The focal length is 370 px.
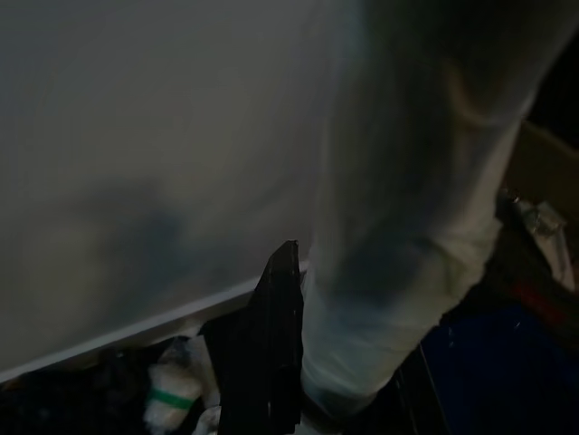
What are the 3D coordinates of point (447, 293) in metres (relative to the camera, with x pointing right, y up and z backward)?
(0.024, -0.012, -0.057)

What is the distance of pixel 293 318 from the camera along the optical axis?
0.239 feet

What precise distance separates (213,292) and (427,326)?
0.63 m

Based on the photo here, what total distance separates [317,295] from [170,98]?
296 mm

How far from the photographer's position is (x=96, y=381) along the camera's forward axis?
0.58 meters

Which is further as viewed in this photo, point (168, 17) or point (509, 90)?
point (168, 17)

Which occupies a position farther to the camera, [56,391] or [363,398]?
[56,391]

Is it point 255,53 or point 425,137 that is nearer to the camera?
point 425,137

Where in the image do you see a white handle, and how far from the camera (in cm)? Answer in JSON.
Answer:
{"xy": [398, 227], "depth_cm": 5.2}

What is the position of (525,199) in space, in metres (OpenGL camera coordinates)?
(0.582, 0.041, -0.918)

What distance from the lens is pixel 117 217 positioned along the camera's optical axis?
1.290 ft

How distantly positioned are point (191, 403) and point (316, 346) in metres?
0.64

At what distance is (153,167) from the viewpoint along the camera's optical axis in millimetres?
363

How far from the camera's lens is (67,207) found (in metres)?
0.36

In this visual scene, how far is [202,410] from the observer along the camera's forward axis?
62.8cm

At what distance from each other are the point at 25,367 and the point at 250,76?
55.8 centimetres

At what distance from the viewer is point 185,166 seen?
0.38 metres

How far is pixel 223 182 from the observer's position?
1.393 feet
